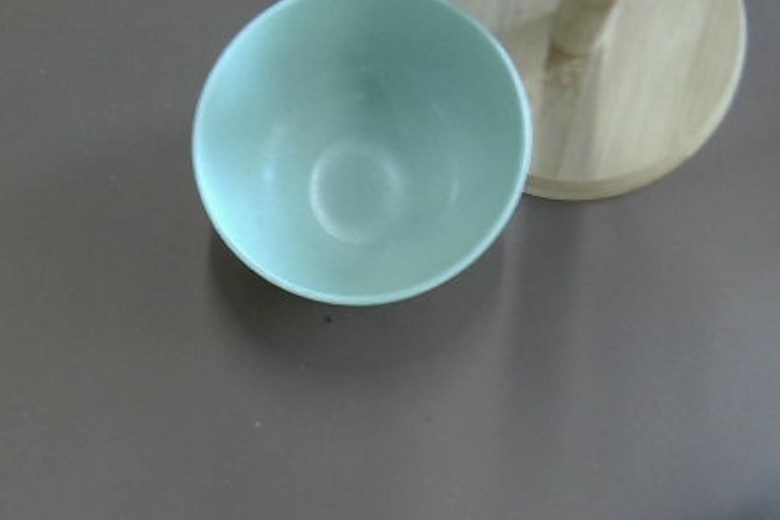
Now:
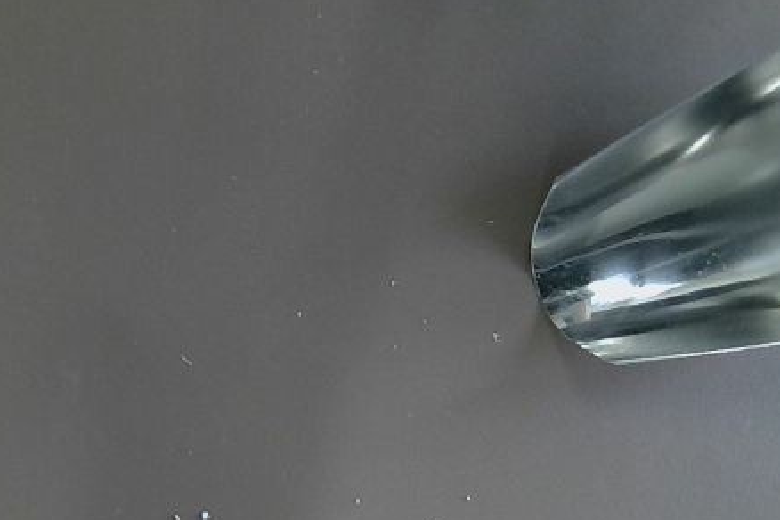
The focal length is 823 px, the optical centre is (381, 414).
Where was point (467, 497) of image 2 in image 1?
out of view
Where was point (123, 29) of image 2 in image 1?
[295, 514]
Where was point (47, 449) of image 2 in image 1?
out of view
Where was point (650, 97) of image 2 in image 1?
[750, 518]
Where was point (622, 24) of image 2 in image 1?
[715, 460]
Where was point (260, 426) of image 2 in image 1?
out of view
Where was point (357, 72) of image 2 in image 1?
out of view
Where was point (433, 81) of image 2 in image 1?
out of view
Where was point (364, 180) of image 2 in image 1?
out of view
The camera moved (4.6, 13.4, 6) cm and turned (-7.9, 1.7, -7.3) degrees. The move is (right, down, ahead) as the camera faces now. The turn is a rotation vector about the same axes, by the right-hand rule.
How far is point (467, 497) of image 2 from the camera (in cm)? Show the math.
In image 1: out of view, so can't triangulate
Estimated depth ≈ 32.2 cm
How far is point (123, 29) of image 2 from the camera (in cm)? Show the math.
In image 1: (295, 514)
Lens distortion: small
Without the rotation = (295, 514) rotated by (7.9, -1.7, 7.3) degrees = (266, 387)
Shift in y = 387 − 29 = 358 px
Pixels from centre = 387 − 414 = -27 px
Depth = (focal length × move down − pixels from centre × move ahead) / shift = (823 × 13.4 − (-27) × 6) / 358 = (11028.2 − (-162)) / 358 = 11190.2 / 358 = 31.3 cm
